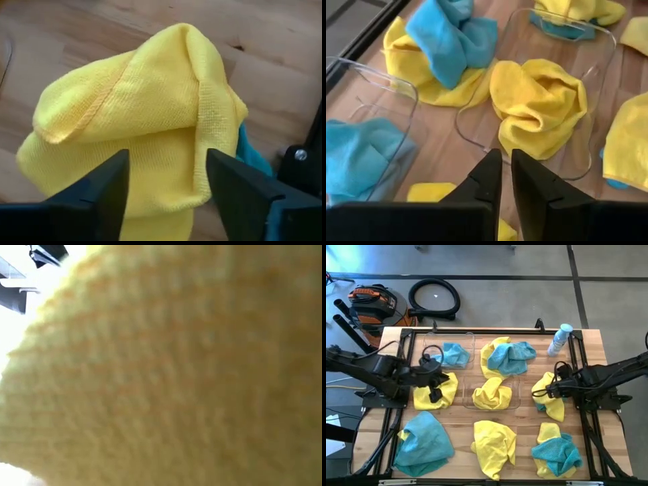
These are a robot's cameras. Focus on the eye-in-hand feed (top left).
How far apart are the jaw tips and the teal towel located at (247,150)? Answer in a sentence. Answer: The teal towel located at (247,150) is located 12.4 cm from the end effector's fingertips.
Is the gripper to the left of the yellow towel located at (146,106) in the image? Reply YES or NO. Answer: NO
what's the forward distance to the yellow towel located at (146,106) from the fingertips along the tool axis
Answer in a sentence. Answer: The gripper's remaining advance to be level with the yellow towel located at (146,106) is 3.7 cm.
